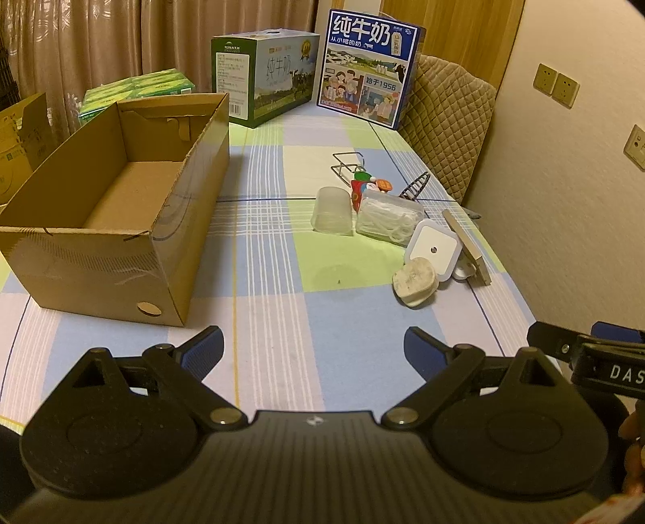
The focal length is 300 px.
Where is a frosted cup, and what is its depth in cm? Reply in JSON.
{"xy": [332, 210], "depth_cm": 42.3}
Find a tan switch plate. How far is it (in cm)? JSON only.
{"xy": [543, 82], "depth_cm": 60.5}
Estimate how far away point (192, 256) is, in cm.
30.3
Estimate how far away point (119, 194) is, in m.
0.407
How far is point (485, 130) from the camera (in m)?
0.830
